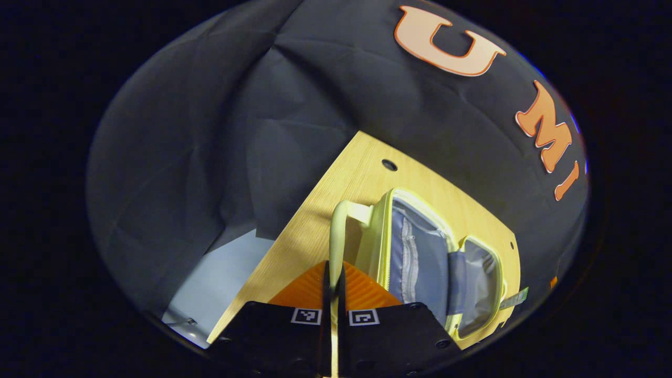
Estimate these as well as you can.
From the wooden table at (x=315, y=221), how far is point (x=440, y=186)?
I get 47.2cm.
Could you check if the wooden table at (x=315, y=221) is closer to the camera than 40cm?
yep
does the open suitcase at (x=420, y=258) sit further than 14cm away from the lens
yep
Is point (x=382, y=102) nearer than 100cm to the camera or not?
yep
I need to know which of point (x=381, y=193) and point (x=374, y=235) is farther from the camera.
Point (x=381, y=193) sits farther back.
depth check: point (x=345, y=280) beyond point (x=440, y=186)?
nope
